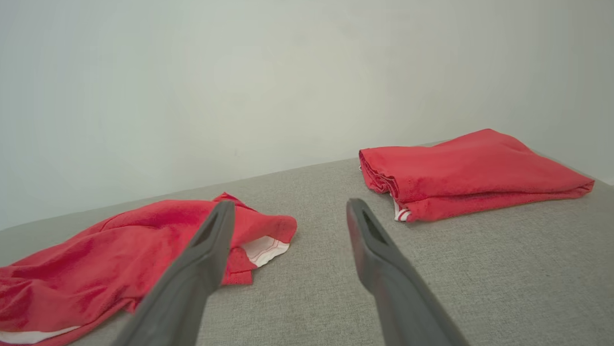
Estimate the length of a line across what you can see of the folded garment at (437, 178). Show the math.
Real size ~ 21.0 cm
Endpoints: (370, 189), (552, 160)
Apparent size = sqrt((552 - 370)**2 + (189 - 160)**2) = 184 px
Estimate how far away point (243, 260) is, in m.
0.26
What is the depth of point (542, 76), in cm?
56.8
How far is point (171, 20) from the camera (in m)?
0.52
